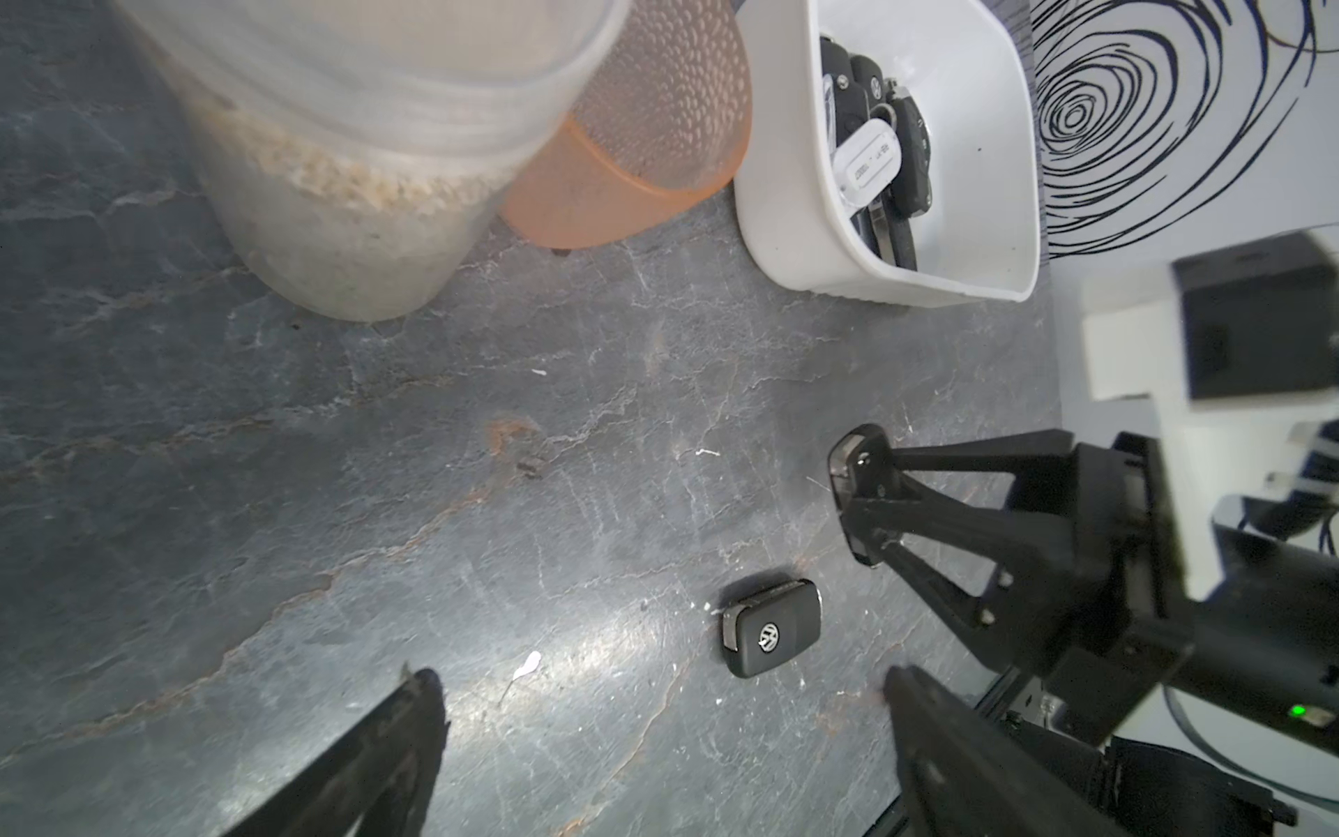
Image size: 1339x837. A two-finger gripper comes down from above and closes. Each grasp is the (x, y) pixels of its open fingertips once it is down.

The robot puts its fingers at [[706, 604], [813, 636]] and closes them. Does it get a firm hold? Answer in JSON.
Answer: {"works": true}

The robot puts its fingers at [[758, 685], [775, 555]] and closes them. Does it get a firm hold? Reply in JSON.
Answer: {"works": true}

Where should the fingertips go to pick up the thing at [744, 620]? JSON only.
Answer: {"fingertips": [[762, 564], [768, 675]]}

